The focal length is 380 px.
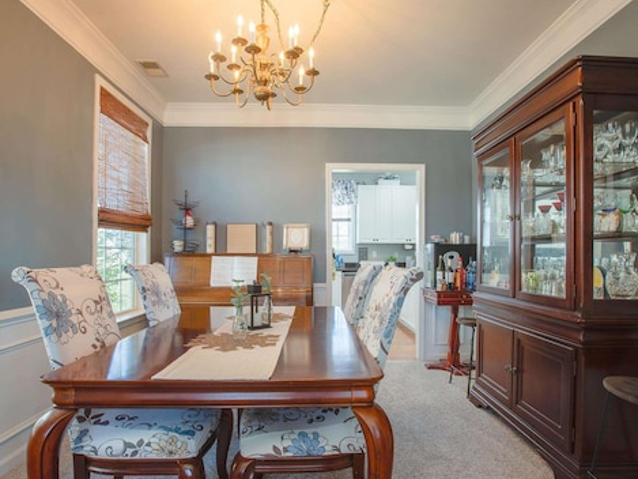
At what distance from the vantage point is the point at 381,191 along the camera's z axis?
21.0ft

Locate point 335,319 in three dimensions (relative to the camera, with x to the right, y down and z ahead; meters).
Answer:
(0.10, 0.47, 2.17)

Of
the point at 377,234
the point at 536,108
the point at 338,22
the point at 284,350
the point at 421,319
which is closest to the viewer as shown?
the point at 284,350

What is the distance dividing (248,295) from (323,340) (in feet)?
1.83

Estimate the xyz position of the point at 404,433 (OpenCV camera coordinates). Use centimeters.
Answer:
(54, 123, 230)

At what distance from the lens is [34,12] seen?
7.50ft

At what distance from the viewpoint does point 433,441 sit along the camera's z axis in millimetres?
2194

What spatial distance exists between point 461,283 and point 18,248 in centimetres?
348

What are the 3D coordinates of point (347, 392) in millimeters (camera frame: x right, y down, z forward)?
(89, 473, 1129)

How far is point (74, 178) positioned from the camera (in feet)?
8.68

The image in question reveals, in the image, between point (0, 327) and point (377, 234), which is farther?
point (377, 234)

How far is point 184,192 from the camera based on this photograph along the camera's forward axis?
4056mm

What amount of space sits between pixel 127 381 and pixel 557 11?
10.4 ft

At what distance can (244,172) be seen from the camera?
4071 mm

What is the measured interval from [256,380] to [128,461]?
0.62 m

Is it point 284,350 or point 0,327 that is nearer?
point 284,350

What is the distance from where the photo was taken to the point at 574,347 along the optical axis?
1.77 meters

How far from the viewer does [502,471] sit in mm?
1878

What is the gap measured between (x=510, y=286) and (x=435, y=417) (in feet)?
3.41

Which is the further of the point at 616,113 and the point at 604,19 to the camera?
the point at 604,19

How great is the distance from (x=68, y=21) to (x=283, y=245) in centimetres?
244

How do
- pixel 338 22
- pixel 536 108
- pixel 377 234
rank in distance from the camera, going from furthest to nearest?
pixel 377 234
pixel 338 22
pixel 536 108

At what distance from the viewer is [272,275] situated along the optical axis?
3.83m
